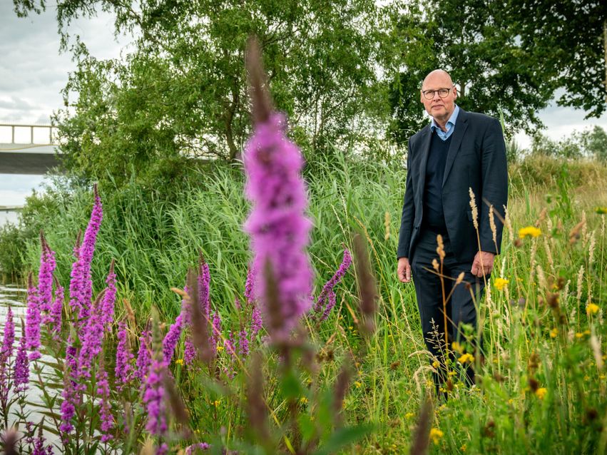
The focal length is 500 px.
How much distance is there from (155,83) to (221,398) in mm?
8020

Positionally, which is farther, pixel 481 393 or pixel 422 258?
pixel 422 258

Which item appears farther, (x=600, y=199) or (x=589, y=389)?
(x=600, y=199)

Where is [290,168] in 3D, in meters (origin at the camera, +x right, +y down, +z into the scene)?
(-0.02, -0.09, 0.73)

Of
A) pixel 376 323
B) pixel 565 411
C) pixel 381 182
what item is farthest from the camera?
pixel 381 182

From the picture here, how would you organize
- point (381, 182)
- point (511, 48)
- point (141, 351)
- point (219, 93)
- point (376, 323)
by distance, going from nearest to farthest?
1. point (141, 351)
2. point (376, 323)
3. point (381, 182)
4. point (219, 93)
5. point (511, 48)

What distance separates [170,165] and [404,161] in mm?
4546

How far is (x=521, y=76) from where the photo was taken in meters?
25.9

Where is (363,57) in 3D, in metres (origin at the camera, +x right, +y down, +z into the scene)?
(1.29, -3.66, 10.86)

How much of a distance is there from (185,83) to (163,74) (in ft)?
2.37

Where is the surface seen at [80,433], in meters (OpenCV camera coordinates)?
(-1.19, 1.10, 2.67)

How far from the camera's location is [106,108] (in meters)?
11.0

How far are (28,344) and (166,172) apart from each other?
7.86 metres

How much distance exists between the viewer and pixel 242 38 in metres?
9.36

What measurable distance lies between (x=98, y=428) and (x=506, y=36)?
2011cm

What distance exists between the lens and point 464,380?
3.22 metres

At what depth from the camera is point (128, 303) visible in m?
1.99

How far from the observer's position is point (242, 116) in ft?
35.6

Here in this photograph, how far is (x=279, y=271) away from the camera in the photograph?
2.35 ft

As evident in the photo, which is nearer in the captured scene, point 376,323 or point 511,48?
point 376,323

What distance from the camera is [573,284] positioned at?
393cm

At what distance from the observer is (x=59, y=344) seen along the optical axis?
109 inches

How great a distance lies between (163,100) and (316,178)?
382 cm
